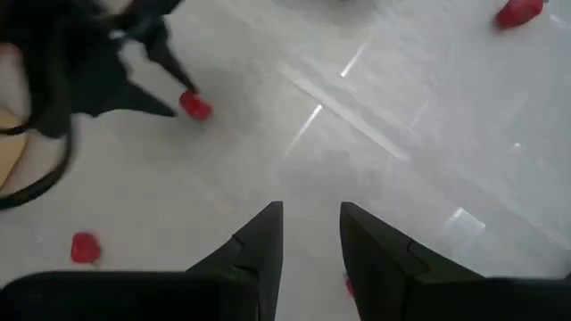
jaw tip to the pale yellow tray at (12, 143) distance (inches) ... 17.2
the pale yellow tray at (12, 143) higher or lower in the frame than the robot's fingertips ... higher
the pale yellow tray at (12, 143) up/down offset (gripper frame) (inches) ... down: 1.9
